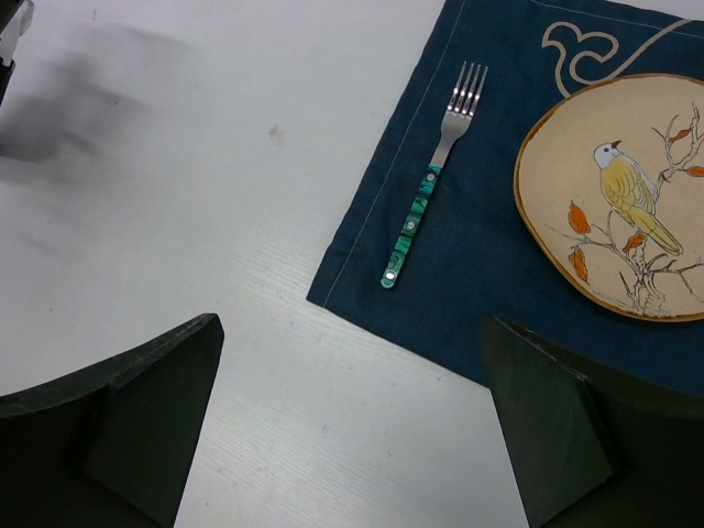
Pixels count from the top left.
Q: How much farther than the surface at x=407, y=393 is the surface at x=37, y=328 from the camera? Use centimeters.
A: ~7.1 centimeters
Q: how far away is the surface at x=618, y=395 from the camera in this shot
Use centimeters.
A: ~7.6 centimeters
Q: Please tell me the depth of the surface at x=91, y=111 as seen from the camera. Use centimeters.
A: ~46.6 centimeters
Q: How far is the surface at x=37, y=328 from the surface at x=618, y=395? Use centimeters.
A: ~48.1 centimeters
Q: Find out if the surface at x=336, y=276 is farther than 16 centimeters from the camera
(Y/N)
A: Y
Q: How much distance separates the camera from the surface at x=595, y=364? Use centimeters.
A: ~9.6 centimeters
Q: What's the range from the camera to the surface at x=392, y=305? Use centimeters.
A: ~35.5 centimeters
